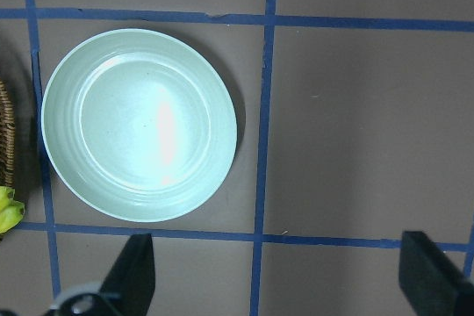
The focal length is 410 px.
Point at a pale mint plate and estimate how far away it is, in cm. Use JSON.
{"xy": [139, 117], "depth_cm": 42.3}
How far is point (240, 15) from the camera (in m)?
0.400
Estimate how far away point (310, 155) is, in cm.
43.4
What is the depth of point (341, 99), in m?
0.417
